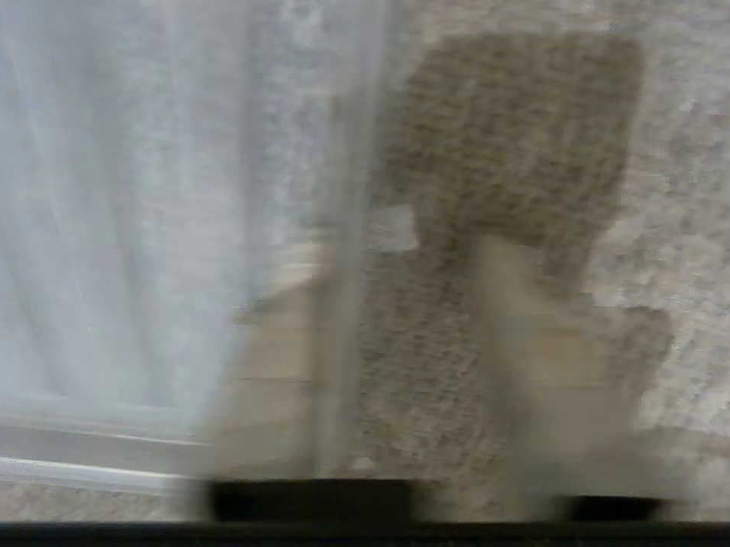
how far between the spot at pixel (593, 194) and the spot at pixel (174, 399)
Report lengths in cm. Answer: 14.0cm
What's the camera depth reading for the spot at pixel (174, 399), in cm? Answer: 16.2cm
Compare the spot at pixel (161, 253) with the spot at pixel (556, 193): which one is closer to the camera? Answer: the spot at pixel (556, 193)
